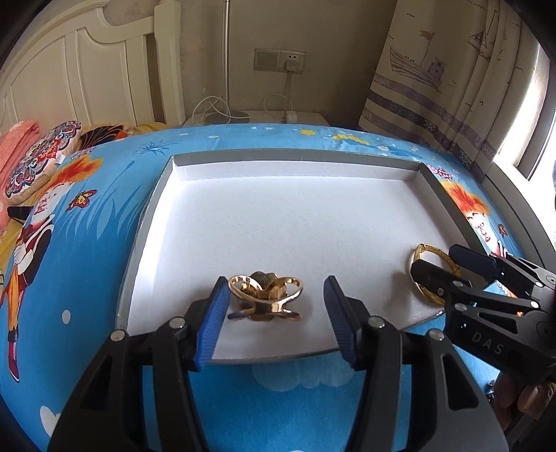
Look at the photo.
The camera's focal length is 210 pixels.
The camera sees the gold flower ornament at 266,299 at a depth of 0.12 m.
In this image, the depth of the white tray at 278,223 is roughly 0.17 m.
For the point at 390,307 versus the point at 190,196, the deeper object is the point at 190,196.
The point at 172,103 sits 0.60 m from the camera.
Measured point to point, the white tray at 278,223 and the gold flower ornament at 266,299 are 0.07 m apart.
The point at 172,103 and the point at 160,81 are 0.10 m apart.
